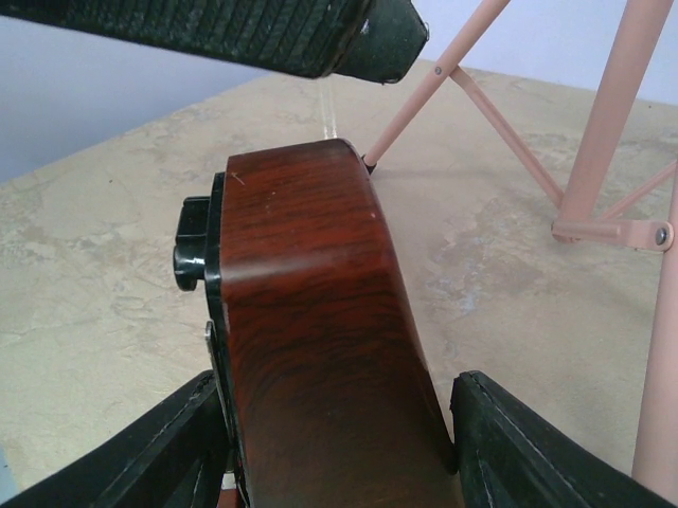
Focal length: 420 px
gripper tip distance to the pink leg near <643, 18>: 23 cm
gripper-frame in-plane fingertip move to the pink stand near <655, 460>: right 12 cm / down 6 cm
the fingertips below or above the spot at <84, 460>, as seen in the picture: above
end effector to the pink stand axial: 3 cm
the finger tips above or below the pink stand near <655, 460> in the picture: above
